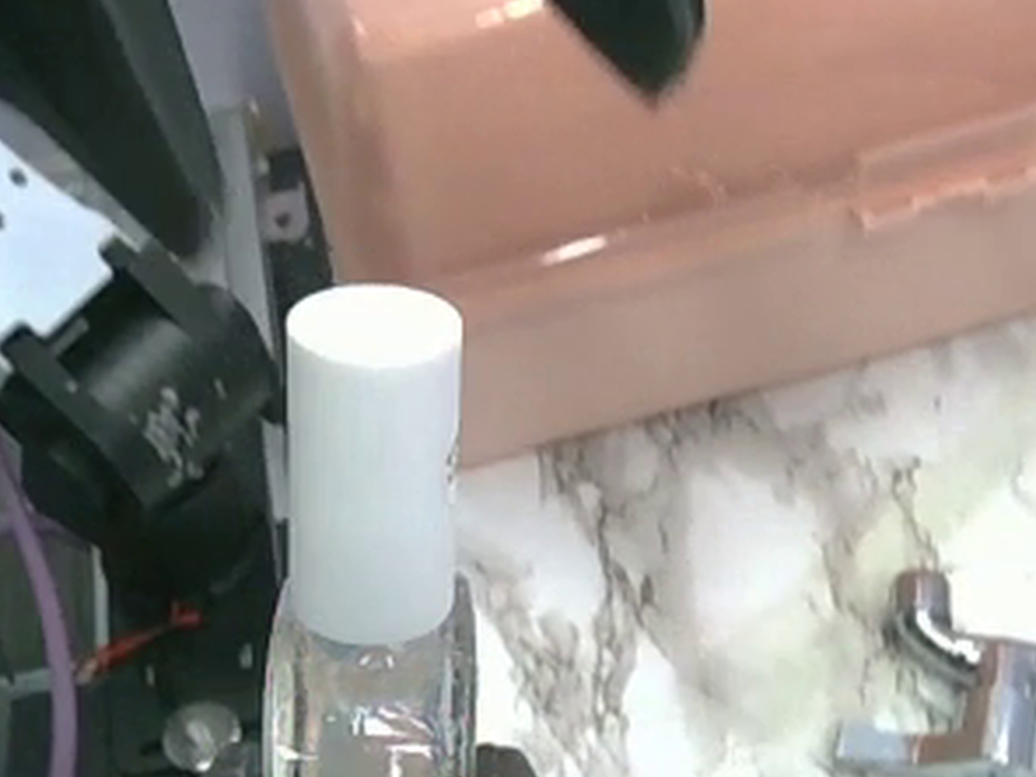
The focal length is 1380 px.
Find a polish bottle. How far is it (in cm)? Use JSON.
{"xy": [369, 694], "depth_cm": 12.9}
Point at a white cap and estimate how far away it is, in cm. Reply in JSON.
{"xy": [376, 351], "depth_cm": 11.7}
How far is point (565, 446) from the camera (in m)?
0.581
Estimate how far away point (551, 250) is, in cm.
48.0
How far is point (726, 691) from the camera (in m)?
0.508
